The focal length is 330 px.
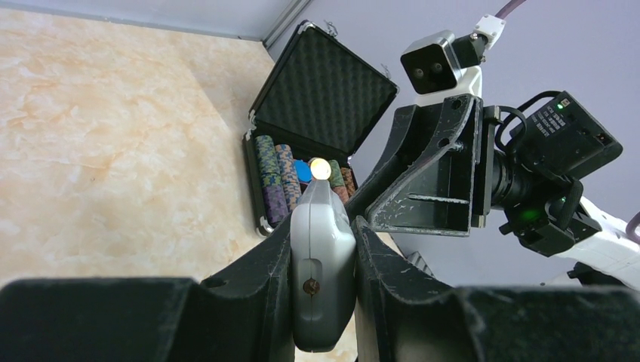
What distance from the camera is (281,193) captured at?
561 millimetres

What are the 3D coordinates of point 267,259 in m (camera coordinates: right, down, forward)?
(-0.016, 0.022, 0.091)

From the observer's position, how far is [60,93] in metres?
0.422

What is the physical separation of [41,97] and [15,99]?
0.024 m

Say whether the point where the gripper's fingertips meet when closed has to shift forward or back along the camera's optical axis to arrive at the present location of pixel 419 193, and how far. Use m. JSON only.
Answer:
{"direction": "forward", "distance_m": 0.065}

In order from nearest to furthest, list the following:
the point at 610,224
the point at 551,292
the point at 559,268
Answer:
the point at 551,292 → the point at 610,224 → the point at 559,268

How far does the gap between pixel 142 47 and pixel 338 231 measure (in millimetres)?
618

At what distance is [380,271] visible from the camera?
8.4 centimetres

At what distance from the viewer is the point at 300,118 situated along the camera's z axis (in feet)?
2.211

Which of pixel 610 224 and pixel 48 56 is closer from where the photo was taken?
pixel 610 224

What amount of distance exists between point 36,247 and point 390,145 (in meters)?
0.366

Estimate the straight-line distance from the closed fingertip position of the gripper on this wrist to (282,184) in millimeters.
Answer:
440

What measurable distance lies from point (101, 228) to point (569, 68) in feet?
2.719

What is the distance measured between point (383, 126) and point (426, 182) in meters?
0.646

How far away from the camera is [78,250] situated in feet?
1.152

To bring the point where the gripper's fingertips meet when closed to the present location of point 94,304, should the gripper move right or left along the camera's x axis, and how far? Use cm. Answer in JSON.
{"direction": "left", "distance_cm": 2.3}

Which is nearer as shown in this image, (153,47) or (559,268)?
(153,47)

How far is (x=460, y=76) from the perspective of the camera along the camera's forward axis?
261 mm

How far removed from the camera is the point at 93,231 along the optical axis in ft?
1.218

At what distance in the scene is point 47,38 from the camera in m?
0.447

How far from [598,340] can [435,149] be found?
0.202 m

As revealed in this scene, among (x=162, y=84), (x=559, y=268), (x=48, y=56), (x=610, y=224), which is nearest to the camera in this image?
(x=610, y=224)

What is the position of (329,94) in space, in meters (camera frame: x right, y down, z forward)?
(0.008, -0.178, 0.671)

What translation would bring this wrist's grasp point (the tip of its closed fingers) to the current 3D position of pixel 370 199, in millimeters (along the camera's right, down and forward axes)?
(32, -6, 78)

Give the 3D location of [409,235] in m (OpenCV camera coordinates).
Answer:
(0.235, 0.152, 0.910)

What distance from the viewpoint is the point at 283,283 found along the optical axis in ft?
0.278

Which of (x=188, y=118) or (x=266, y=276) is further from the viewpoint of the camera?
(x=188, y=118)
